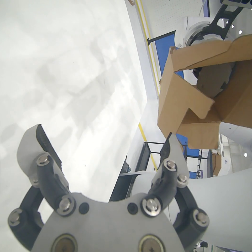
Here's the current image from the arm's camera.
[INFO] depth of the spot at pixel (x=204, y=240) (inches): 14.6
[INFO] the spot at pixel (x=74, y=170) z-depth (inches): 9.6
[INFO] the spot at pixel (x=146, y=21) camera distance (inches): 93.1
